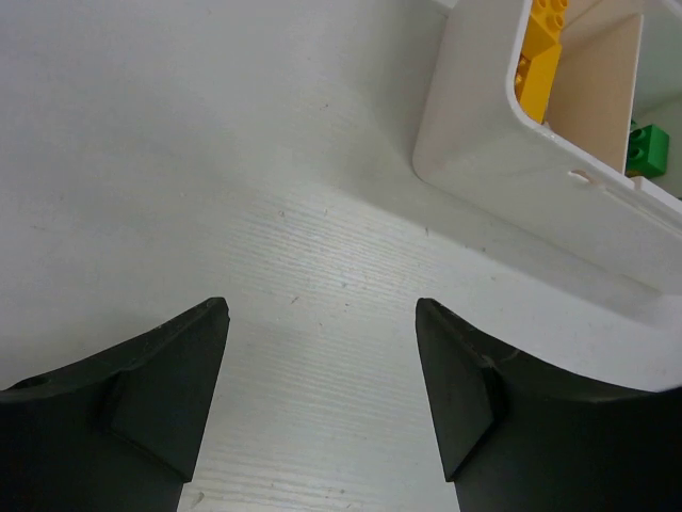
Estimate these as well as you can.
measured distance the yellow brick near x=537, y=49 to the spot at pixel x=122, y=207: 24 cm
measured distance the spot at pixel x=490, y=26 to the spot at pixel x=389, y=301: 15 cm
measured distance the spot at pixel x=195, y=377 to the spot at pixel x=204, y=66: 16 cm
measured distance the spot at pixel x=80, y=205 to the spot at pixel x=55, y=322: 5 cm
estimated depth of the spot at pixel x=389, y=301: 24 cm
the spot at pixel x=55, y=322 range from camera: 17 cm
the spot at pixel x=80, y=205 camera distance: 18 cm
